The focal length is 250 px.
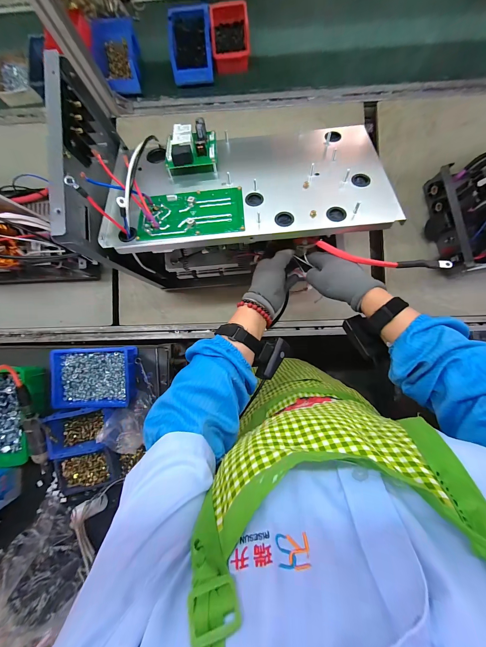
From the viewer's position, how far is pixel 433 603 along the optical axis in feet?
0.397

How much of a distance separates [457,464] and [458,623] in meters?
0.106

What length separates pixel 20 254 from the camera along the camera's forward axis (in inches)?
23.92

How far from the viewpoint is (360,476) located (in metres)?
0.190

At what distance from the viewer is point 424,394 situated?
312 mm

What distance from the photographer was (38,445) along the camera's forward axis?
23.56 inches

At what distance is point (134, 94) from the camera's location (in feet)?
2.295

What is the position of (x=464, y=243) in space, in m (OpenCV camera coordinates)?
(0.507, -0.184, 0.564)

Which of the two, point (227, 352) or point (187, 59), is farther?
point (187, 59)

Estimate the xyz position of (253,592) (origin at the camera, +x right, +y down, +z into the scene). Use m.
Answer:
(0.006, 0.154, 0.140)

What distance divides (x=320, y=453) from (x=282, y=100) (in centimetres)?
89.6

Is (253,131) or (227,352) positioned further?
(253,131)

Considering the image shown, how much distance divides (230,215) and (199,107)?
0.547 m

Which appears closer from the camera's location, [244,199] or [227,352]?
[227,352]

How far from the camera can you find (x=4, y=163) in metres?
0.804

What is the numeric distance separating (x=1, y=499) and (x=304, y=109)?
130.2 cm

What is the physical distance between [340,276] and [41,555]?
948 millimetres

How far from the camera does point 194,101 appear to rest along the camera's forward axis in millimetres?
699

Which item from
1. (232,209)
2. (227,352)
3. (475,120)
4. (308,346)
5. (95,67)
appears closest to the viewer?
(227,352)

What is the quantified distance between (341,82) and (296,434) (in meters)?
0.946

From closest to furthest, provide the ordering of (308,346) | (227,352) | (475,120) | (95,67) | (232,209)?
(227,352) → (232,209) → (95,67) → (475,120) → (308,346)

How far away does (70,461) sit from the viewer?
2.009ft

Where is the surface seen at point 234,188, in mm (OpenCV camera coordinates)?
(-15, -234, 424)
